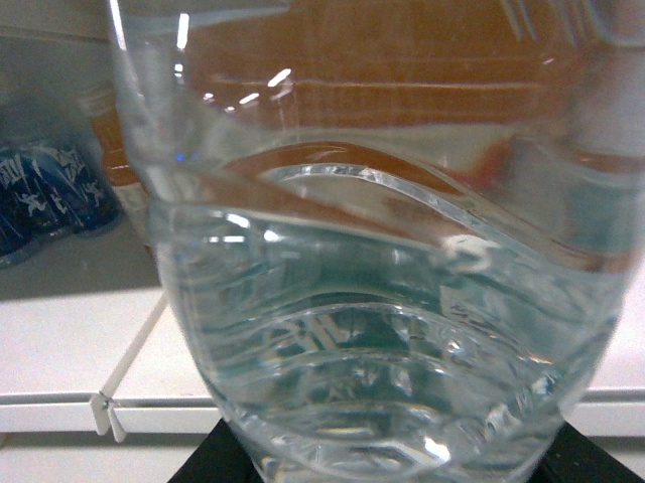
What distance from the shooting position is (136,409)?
0.33 meters

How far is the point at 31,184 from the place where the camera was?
53.5 centimetres

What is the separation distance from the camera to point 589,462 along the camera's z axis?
0.06 meters

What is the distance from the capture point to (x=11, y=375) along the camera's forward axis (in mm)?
382

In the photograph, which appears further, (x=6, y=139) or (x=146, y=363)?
(x=6, y=139)

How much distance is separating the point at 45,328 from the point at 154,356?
162mm

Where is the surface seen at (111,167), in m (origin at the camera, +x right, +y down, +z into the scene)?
(-0.244, -0.091, 0.445)

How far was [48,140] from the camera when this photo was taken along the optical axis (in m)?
0.50

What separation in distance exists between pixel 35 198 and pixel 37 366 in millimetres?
274

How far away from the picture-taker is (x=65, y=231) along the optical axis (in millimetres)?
583

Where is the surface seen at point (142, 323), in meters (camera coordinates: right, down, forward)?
(-0.193, 0.077, 0.411)

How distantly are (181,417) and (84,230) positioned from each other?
388mm

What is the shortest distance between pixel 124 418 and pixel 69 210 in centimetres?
36.2

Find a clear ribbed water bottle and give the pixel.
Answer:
(383,302)

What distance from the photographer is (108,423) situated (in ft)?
1.16

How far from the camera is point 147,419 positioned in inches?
12.97

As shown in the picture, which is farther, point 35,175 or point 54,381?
point 35,175
